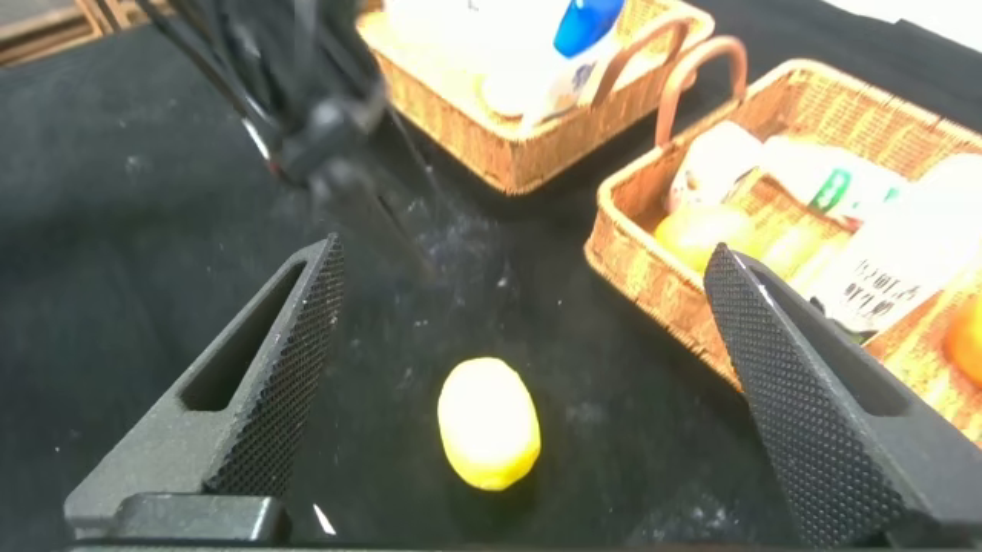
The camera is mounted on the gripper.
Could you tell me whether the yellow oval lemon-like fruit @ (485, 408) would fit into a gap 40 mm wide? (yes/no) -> no
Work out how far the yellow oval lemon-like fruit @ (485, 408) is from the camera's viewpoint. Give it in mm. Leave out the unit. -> 303
